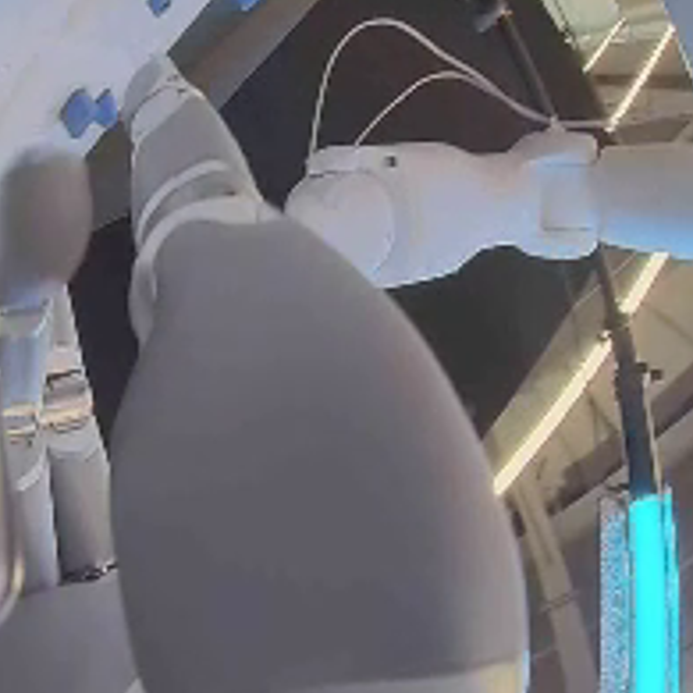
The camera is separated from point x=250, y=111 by 71.0 cm.
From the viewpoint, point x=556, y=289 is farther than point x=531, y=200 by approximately 64.3 cm.
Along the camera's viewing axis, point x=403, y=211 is 46.6 cm out.
